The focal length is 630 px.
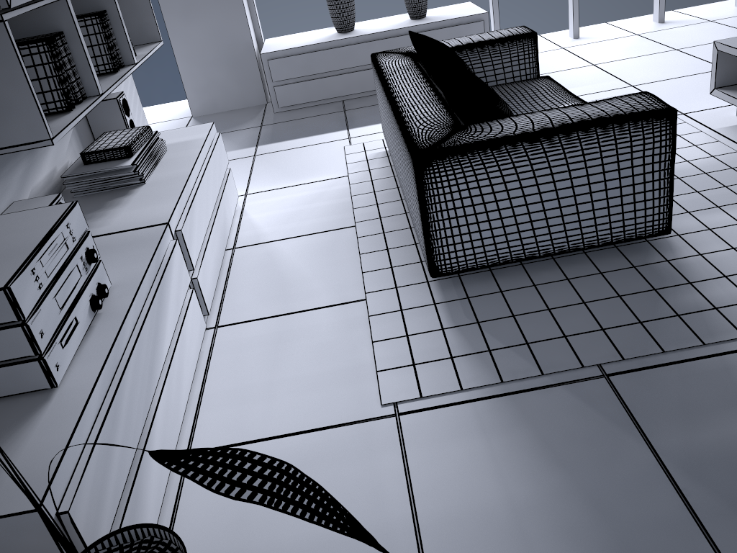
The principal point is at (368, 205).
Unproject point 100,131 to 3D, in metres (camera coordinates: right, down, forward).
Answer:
(-1.27, -0.35, 3.01)

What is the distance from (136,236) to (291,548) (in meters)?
1.10

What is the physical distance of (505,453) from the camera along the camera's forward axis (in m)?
1.62

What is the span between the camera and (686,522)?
54.2 inches

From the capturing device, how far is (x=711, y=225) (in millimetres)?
2404

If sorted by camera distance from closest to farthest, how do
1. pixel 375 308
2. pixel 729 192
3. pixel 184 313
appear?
pixel 184 313, pixel 375 308, pixel 729 192

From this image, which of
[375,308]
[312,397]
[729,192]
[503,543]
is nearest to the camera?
[503,543]

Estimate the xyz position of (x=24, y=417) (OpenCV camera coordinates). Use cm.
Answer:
(-73, 45, 135)

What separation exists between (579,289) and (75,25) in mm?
2063

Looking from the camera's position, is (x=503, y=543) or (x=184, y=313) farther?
(x=184, y=313)

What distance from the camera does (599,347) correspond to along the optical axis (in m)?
1.91

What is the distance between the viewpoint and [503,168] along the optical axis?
2.11 meters

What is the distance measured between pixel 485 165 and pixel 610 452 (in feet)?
3.07

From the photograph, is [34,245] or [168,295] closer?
[34,245]

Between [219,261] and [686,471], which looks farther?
[219,261]

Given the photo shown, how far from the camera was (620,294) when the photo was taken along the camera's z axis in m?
2.12

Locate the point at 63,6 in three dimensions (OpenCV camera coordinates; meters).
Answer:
(-1.12, -0.73, 2.33)

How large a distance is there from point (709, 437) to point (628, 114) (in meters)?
1.01

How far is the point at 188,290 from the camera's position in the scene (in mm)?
2208

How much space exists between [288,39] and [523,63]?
216cm

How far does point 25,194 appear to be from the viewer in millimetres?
2326

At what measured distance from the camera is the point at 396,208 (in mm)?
2974

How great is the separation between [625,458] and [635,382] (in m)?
0.27
